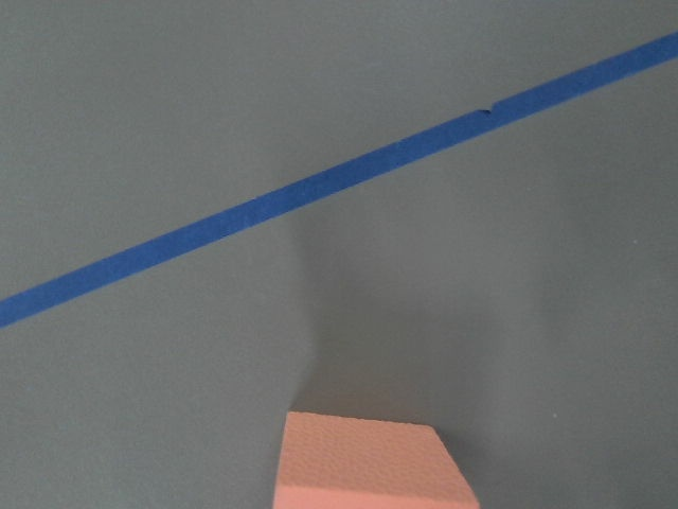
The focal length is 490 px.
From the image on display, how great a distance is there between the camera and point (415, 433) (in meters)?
0.191

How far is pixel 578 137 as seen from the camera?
0.201 m

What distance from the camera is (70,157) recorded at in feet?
0.627

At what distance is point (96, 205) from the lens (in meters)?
0.193

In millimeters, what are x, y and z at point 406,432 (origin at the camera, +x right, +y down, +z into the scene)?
(26, 68, 191)

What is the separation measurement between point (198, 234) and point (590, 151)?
16.3cm

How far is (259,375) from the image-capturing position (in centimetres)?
20.0

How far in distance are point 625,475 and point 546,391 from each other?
5.2 centimetres

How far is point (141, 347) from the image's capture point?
0.197m

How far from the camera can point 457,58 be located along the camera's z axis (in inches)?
7.76

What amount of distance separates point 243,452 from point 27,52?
178 mm

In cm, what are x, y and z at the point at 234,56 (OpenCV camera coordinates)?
(-4.1, -7.8, 19.2)

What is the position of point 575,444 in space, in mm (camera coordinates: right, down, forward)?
(100, 80, 208)

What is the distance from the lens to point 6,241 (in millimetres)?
191

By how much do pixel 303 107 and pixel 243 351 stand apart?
0.330 feet

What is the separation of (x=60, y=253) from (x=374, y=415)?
0.141 meters

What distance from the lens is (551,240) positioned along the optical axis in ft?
0.665

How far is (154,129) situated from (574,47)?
17.2cm
